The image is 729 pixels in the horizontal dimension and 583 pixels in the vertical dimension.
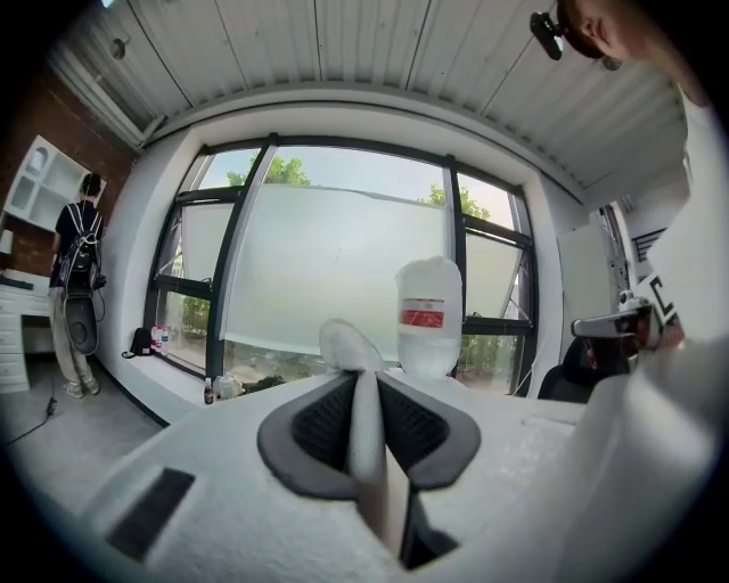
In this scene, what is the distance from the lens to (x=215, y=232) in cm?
117.1

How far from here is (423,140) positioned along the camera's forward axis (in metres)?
1.242

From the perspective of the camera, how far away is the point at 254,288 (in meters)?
1.145

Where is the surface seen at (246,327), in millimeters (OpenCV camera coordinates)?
(-868, 299, 1107)

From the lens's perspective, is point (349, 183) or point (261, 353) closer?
point (261, 353)

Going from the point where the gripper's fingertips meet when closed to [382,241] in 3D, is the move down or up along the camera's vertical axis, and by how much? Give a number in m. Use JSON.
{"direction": "up", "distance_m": 0.391}

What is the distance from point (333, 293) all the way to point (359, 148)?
4.418ft

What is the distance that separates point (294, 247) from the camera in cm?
120.3

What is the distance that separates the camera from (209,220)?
1.175 metres

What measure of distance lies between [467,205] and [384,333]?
1.383 m

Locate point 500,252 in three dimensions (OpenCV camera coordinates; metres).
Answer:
(1.283, -0.328, 1.358)

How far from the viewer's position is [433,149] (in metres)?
1.325

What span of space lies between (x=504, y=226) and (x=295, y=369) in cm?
230.3

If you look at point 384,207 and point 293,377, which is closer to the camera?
point 293,377

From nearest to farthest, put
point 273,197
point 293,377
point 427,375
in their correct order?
1. point 427,375
2. point 293,377
3. point 273,197

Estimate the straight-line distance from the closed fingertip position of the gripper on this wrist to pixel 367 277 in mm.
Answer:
1112

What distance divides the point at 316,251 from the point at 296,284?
0.907ft

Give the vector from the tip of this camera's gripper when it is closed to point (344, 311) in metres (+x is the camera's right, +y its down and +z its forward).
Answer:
(-0.146, 0.116, 1.065)

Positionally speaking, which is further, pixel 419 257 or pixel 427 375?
pixel 419 257

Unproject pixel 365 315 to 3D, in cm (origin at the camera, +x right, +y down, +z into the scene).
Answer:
(0.4, 20.2, 118.1)

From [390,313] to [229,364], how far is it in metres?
1.322

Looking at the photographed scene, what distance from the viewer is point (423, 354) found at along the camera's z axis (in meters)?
0.566

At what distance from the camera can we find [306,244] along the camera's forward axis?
121.3 cm

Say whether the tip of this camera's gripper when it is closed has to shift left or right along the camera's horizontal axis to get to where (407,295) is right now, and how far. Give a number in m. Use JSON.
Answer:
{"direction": "right", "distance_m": 0.152}

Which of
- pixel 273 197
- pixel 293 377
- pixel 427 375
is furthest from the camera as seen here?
pixel 273 197

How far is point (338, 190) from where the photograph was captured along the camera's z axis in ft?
4.216

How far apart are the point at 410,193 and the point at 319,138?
1.027 meters
